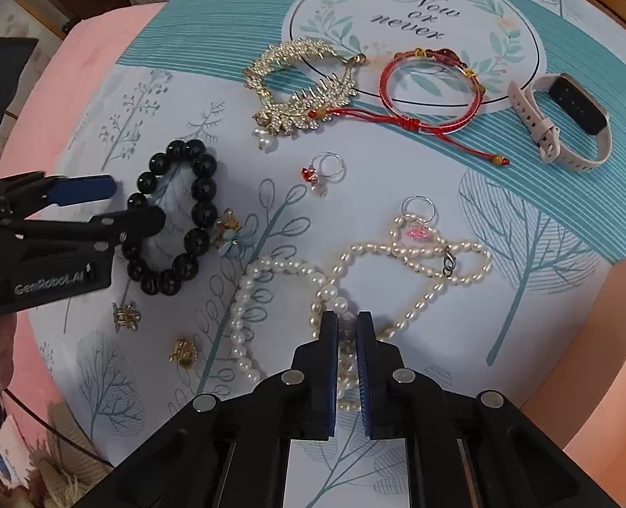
1. quick q: point (382,359) farther from cam than the pearls at (378,258)?
No.
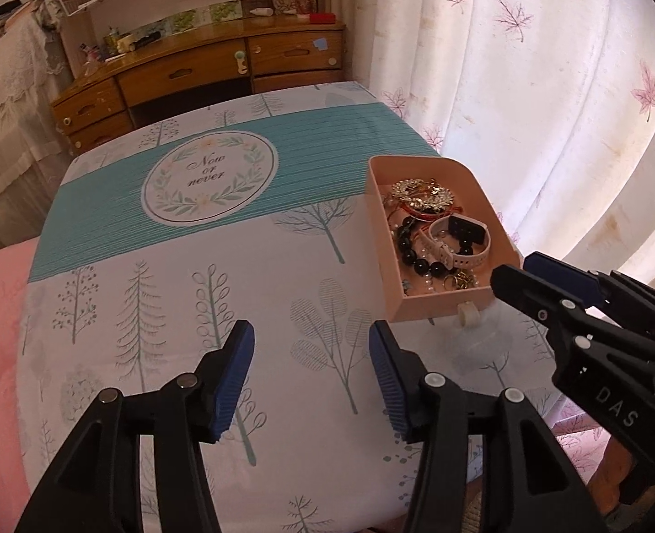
2. quick q: point (318,438) farther from cam than the round leaf-wreath medallion at (209,183)?
No.
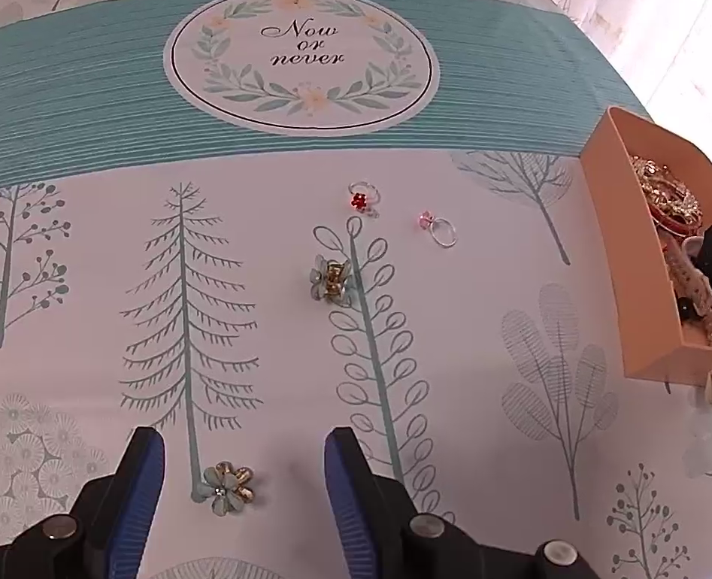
3. quick q: point (574,350) farther from cam than point (227,68)?
No.
